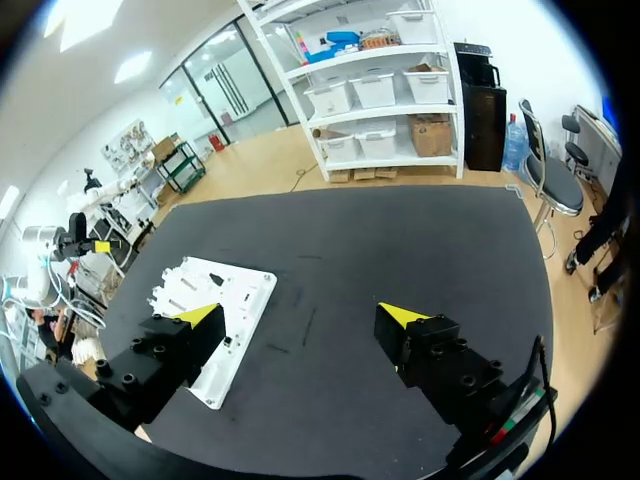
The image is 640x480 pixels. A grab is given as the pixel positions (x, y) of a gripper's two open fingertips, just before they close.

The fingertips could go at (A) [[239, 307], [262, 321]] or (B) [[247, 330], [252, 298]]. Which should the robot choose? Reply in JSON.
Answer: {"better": "A", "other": "finger_hits_object"}

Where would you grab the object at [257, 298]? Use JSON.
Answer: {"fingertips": [[248, 321], [268, 283]]}

